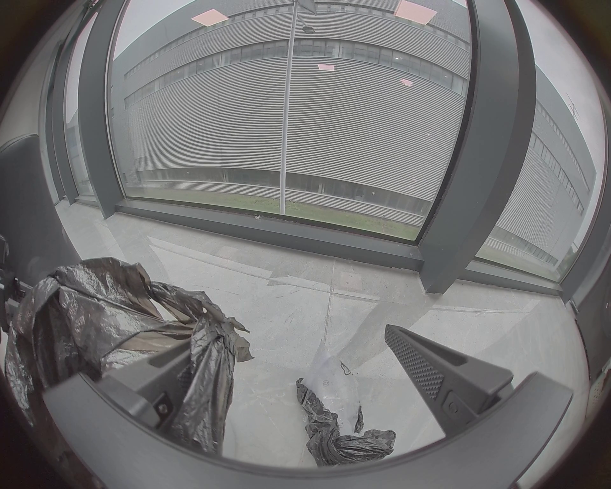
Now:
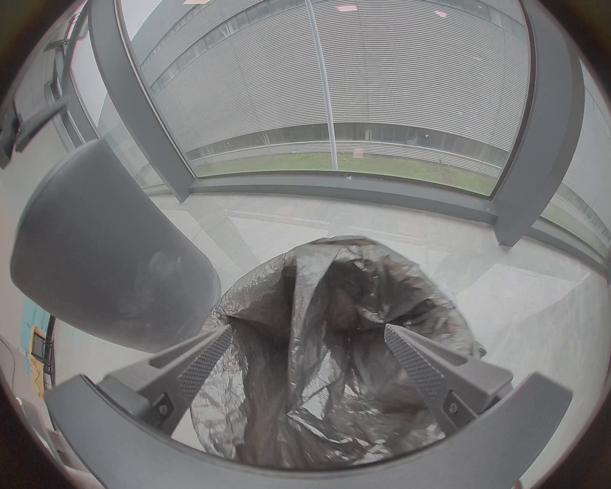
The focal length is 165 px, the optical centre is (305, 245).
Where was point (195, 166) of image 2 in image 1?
[126, 185]
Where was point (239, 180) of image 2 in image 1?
[157, 207]
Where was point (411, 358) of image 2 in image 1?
on the gripper
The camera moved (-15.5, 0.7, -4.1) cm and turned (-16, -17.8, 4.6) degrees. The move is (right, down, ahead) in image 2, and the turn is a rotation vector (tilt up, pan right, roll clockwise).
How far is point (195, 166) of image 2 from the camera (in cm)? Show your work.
In image 1: (126, 185)
Lens distortion: too large to triangulate
Estimated depth ≈ 77.4 cm
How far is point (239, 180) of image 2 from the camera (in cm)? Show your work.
In image 1: (157, 207)
Lens distortion: too large to triangulate
Estimated depth ≈ 69.5 cm
